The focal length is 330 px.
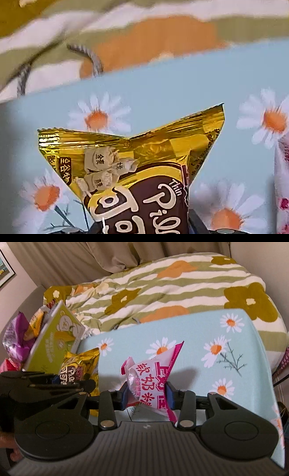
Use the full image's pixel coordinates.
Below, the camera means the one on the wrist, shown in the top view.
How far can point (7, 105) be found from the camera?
0.28 m

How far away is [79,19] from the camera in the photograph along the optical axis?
0.59m

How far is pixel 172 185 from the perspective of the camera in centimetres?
12.8

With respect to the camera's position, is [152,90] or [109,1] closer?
[152,90]

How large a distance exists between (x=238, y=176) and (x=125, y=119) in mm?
98

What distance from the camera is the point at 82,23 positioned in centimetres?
59.0

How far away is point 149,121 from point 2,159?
122mm

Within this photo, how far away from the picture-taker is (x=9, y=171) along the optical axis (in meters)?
0.24

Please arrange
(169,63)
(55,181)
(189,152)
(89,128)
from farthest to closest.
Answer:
(169,63)
(89,128)
(55,181)
(189,152)

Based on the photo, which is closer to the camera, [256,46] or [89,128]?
[89,128]

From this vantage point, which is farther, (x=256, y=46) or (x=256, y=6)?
(x=256, y=6)

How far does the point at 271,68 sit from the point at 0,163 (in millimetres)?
247

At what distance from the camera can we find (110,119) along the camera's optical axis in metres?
0.26

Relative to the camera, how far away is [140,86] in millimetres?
278

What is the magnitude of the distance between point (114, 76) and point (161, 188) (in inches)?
6.88

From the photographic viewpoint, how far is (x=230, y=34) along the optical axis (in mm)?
559

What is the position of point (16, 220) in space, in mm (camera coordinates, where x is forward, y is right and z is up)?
(218, -93, -74)

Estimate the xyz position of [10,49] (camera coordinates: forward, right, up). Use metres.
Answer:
(0.570, -0.249, 0.129)

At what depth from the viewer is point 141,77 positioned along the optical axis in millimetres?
285

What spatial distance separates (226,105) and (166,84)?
0.05 meters

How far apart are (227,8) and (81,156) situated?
1.788 feet

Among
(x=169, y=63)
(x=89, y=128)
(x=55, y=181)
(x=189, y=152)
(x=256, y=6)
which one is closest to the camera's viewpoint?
(x=189, y=152)

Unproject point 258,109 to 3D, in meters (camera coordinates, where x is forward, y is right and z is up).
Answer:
(0.256, 0.092, 0.007)
